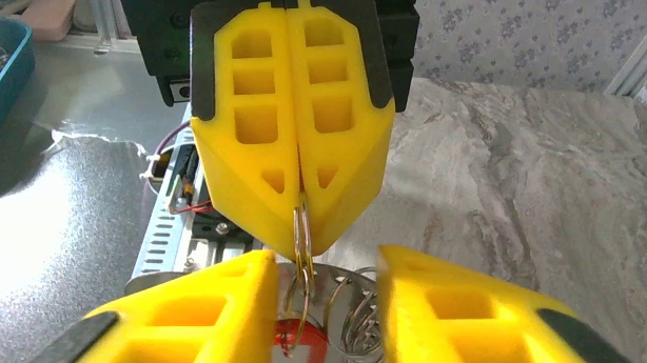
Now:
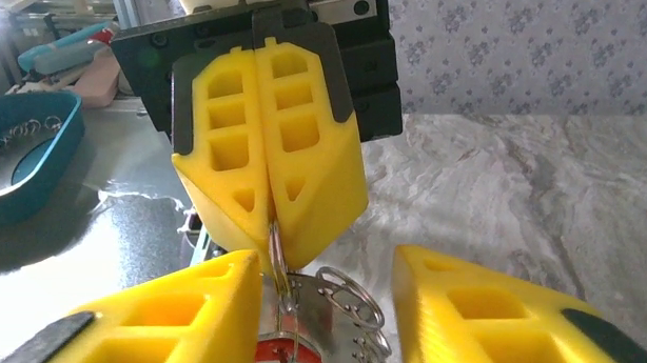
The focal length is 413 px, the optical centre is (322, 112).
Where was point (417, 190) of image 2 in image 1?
hidden
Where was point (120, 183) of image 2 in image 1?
[76, 124]
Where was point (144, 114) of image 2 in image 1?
[104, 53]
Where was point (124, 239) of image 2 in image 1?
[82, 182]
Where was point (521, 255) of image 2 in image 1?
[476, 215]
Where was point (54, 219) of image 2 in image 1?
[1, 158]
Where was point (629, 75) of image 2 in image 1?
[587, 54]
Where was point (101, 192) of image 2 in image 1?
[55, 132]
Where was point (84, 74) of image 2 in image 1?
[33, 3]
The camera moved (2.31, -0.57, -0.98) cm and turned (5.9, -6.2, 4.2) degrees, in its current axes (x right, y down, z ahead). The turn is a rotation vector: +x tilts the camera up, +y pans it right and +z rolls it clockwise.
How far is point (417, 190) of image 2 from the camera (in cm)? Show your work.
Match in image 1: hidden, so can't triangulate
Depth ≈ 59.4 cm
